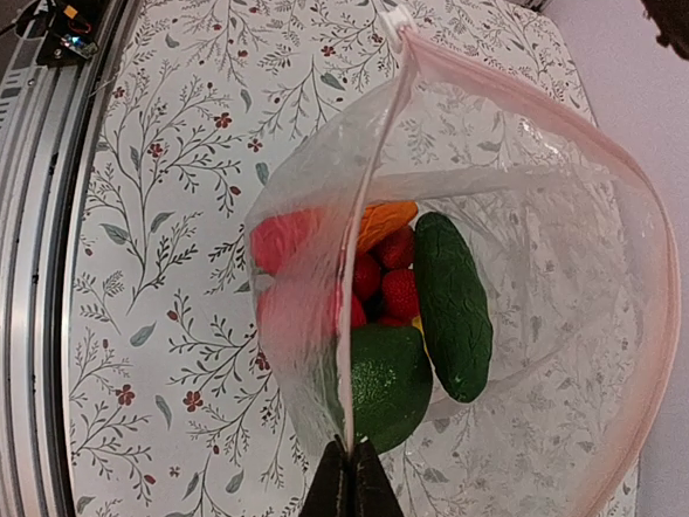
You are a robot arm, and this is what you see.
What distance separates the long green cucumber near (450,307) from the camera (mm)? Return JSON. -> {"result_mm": 191}
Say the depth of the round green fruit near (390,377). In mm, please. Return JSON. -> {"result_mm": 177}
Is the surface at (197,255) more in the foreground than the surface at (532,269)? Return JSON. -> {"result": true}
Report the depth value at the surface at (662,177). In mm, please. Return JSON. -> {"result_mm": 439}
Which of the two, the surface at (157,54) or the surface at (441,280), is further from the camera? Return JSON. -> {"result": "surface at (157,54)"}
